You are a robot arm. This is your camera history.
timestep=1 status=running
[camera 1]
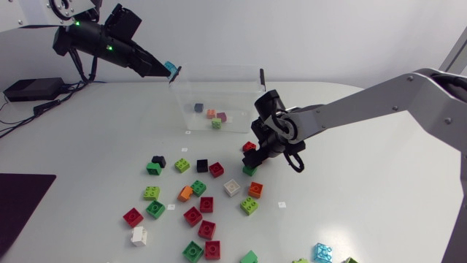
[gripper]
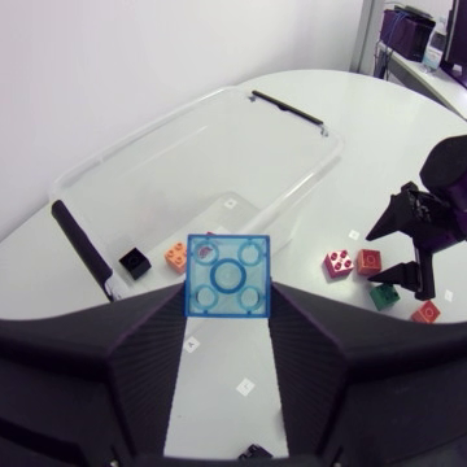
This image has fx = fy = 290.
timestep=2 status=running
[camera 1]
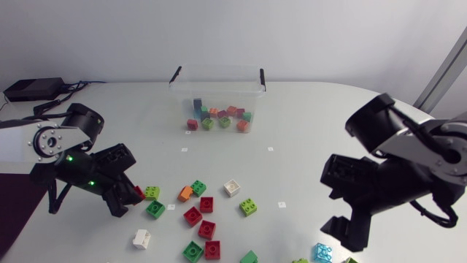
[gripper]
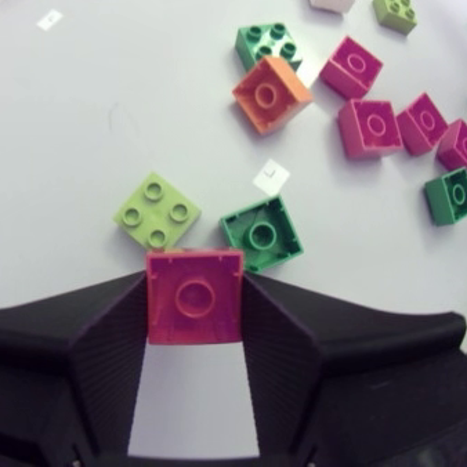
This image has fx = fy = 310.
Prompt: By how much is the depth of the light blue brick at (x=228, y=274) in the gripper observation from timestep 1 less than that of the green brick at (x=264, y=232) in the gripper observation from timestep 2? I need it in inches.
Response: 1.9 in.

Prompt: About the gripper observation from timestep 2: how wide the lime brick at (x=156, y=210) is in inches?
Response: 1.3 in.

